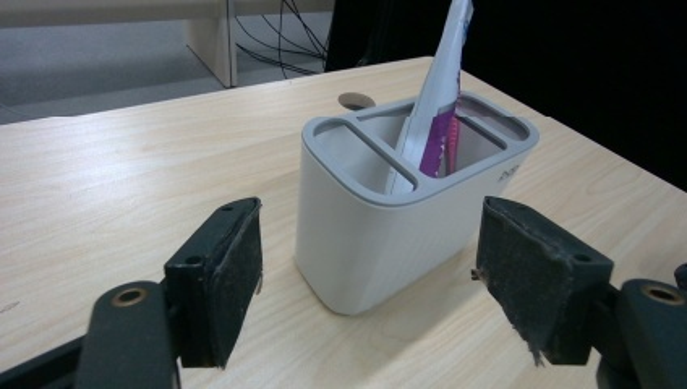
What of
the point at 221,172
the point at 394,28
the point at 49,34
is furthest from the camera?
the point at 49,34

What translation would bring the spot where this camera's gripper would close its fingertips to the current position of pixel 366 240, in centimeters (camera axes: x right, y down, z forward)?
(0.2, 1.6, 6.4)

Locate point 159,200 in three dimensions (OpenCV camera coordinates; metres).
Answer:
(-0.147, 0.004, 0.280)

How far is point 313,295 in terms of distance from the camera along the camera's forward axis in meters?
0.243

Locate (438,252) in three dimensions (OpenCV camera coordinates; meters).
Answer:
(0.066, 0.040, 0.245)

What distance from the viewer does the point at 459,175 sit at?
179 millimetres

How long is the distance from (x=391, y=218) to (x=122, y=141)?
0.934 ft

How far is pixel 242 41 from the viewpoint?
197.9cm

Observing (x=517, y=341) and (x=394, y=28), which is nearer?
(x=517, y=341)

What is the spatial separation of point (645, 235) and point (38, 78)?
2.017 m

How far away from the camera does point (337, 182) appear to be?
0.543ft

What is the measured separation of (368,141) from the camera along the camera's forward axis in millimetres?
193

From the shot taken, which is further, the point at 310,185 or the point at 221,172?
the point at 221,172

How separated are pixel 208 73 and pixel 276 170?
65.58 inches

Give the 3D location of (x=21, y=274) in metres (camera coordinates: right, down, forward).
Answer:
(-0.200, 0.050, 0.217)

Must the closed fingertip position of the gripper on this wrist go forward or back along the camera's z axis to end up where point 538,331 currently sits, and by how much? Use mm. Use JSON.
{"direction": "back", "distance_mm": 38}

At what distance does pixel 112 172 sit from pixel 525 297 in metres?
0.321

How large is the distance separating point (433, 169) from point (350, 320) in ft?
0.374

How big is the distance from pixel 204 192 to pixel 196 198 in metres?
0.010

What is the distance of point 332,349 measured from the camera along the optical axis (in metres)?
0.219

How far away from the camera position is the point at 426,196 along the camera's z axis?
164 millimetres

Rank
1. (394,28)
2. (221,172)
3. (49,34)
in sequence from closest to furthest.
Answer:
(221,172) < (394,28) < (49,34)

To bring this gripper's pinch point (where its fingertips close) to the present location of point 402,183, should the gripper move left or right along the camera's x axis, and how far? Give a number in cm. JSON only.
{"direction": "right", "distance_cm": 2.1}

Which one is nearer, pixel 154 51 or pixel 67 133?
pixel 67 133

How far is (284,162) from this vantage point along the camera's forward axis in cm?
34.1

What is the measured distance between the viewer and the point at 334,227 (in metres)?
0.188

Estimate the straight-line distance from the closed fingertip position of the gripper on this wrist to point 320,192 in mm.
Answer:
75
